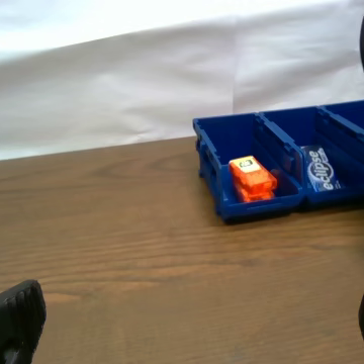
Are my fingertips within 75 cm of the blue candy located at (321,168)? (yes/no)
Yes.
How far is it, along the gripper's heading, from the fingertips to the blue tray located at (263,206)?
26.3 cm.
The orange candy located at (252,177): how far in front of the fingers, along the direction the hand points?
29.5 cm.
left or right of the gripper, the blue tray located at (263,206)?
Right.
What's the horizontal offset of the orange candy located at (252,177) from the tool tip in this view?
Right by 5.1 cm.
